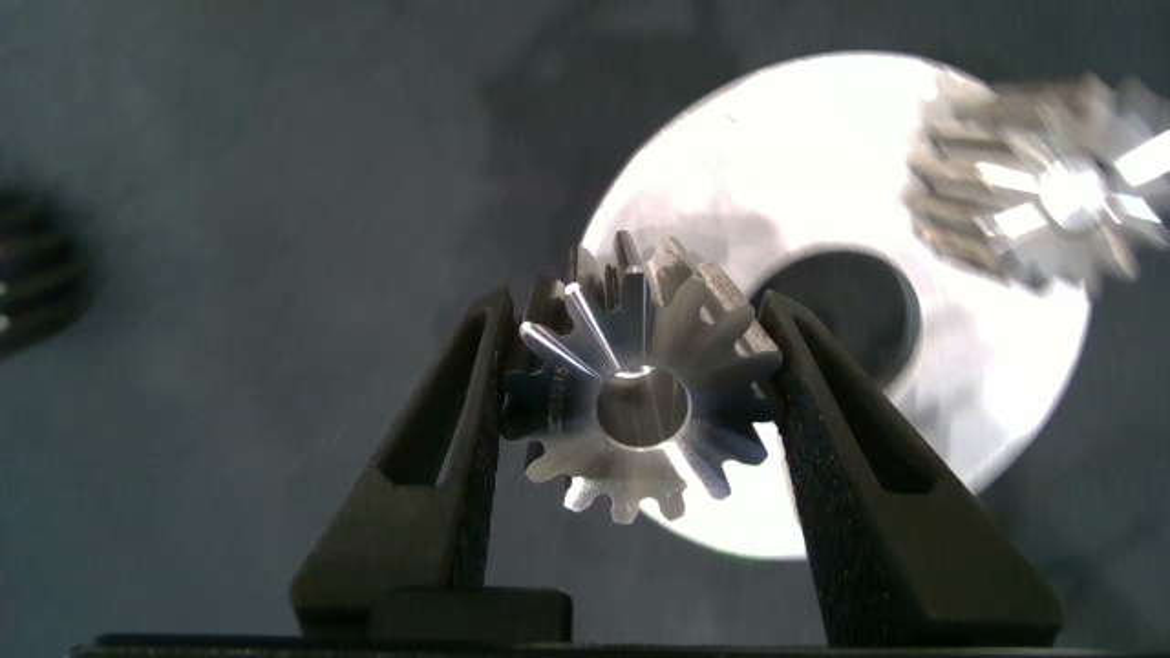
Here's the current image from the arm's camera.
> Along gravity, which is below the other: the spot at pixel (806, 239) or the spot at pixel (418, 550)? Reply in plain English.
The spot at pixel (806, 239) is lower.
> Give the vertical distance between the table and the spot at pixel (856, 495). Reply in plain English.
Its height is 8.8 centimeters.
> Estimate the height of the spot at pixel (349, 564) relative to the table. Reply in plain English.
Its height is 9.7 centimeters.
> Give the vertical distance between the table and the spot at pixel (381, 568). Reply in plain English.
Its height is 9.8 centimeters.
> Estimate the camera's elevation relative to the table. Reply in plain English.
It's 15.2 centimeters up.
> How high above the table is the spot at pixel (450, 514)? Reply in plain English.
It's 9.1 centimeters up.
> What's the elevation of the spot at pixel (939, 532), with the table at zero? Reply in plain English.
Its height is 9.4 centimeters.
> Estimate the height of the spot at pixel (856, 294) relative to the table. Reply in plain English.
It's 0.0 centimeters up.
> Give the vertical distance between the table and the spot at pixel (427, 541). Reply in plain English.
It's 9.5 centimeters up.
